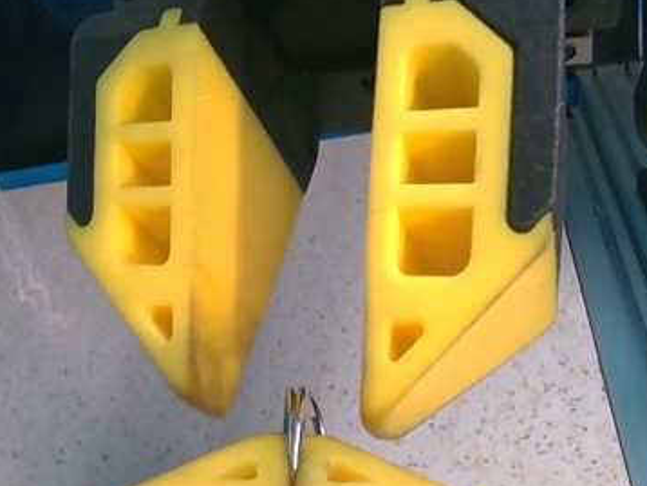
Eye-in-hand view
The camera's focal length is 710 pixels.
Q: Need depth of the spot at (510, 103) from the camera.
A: 0.098 meters.
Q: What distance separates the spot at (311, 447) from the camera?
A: 0.086 meters.
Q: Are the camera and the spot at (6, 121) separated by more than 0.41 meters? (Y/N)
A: Y.
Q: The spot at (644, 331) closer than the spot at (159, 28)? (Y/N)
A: N.
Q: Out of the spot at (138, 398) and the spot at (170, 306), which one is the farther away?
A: The spot at (138, 398).
